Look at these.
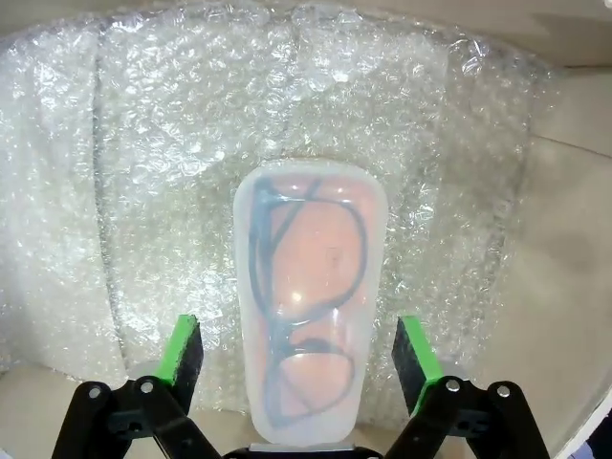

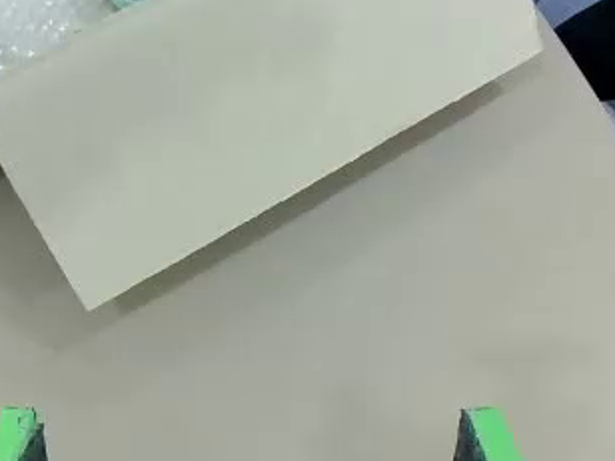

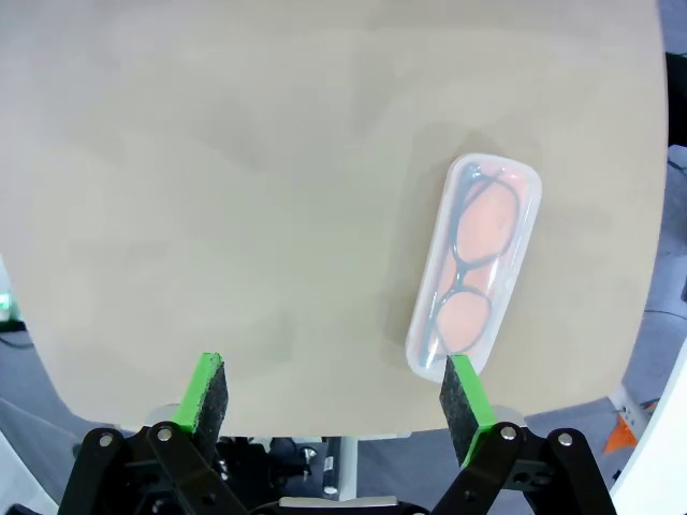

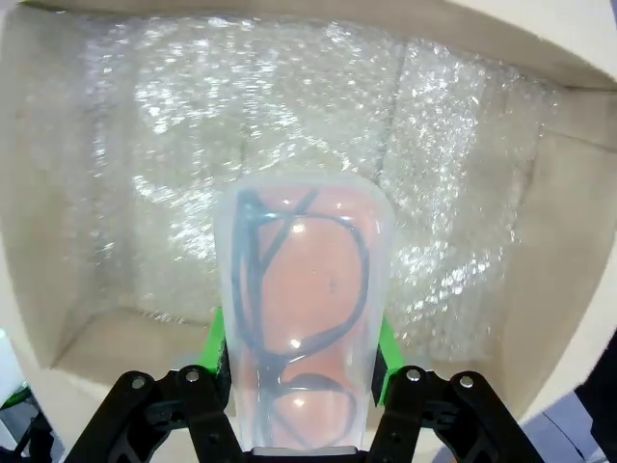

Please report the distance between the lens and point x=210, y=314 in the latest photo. Relative to the camera, point x=210, y=314 in the latest photo sits at a depth of 285 mm.
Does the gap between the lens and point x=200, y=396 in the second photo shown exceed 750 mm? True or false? false
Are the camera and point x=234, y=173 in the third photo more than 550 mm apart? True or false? false
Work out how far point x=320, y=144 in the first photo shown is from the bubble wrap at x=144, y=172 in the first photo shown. distance from point x=320, y=144 in the first photo shown to the bubble wrap at x=144, y=172 in the first photo shown is roughly 86 mm
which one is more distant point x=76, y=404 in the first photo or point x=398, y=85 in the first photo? Between point x=76, y=404 in the first photo and point x=398, y=85 in the first photo, the greater distance from the camera belongs to point x=398, y=85 in the first photo.
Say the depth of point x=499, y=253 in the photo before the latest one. From the lens, point x=499, y=253 in the photo before the latest one is about 260 mm away.
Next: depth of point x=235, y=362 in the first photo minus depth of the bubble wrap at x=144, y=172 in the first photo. How much farther point x=235, y=362 in the first photo is than the bubble wrap at x=144, y=172 in the first photo from the camera: 41 mm.
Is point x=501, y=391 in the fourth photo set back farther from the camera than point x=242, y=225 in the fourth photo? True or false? true
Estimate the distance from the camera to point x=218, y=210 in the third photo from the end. Point x=218, y=210 in the third photo from the end lies at roughly 383 mm from the camera.
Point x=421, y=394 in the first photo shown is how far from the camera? Point x=421, y=394 in the first photo shown sits 99 mm from the camera.
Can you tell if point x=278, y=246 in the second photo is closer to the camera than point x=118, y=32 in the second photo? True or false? false
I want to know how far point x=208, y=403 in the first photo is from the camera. The camera is separated from point x=208, y=403 in the first photo by 211 mm.
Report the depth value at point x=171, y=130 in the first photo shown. The scene depth at point x=171, y=130 in the first photo shown is 149 mm.
